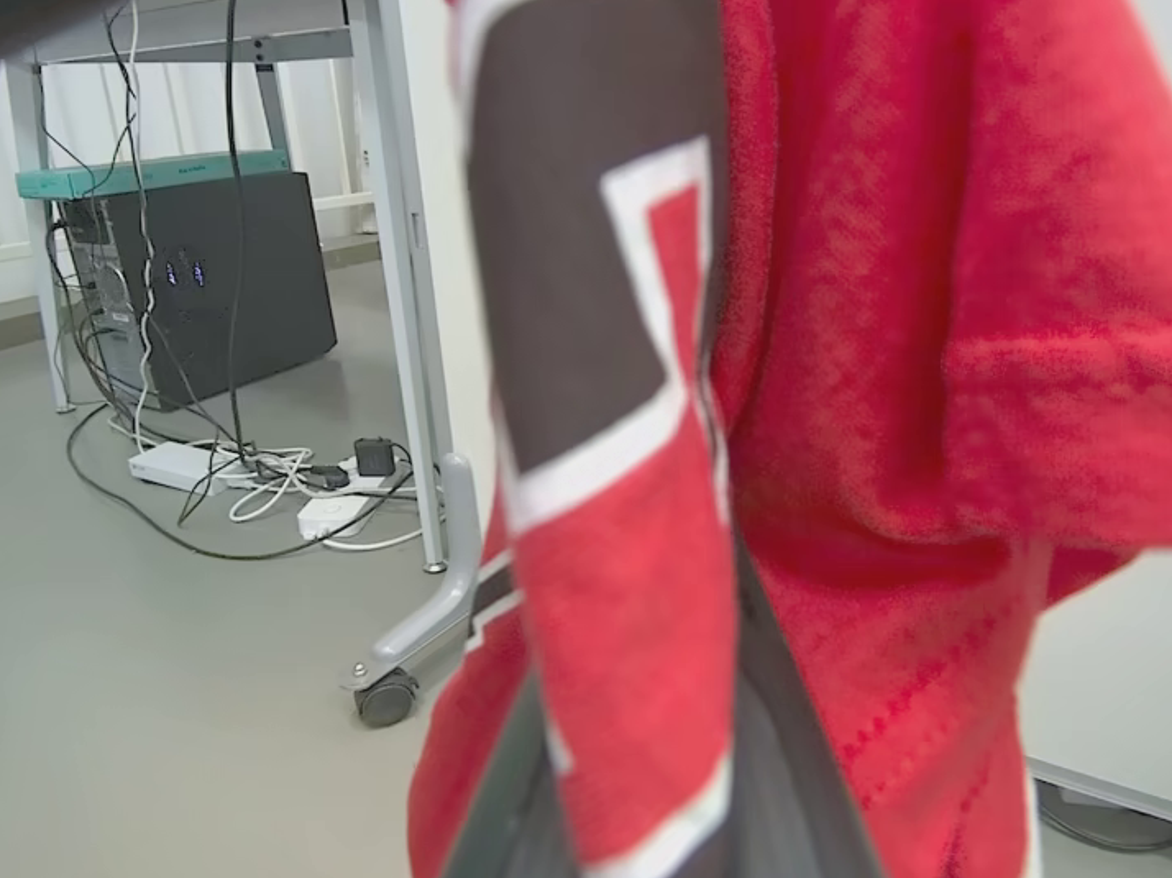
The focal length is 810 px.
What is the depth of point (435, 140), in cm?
76.0
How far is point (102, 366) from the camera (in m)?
1.712
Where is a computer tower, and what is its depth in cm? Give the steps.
Pixel: (279, 332)
Opposite edges: (85, 311), (322, 264)
Size in pixels = √((322 - 85)² + (311 - 264)²) = 242 px
Actual size ≈ 56.1 cm
Distance from the camera = focal length · actual size / size in pixels = 810 · 56.1 / 242 = 187.8 cm
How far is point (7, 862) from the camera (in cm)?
70.6
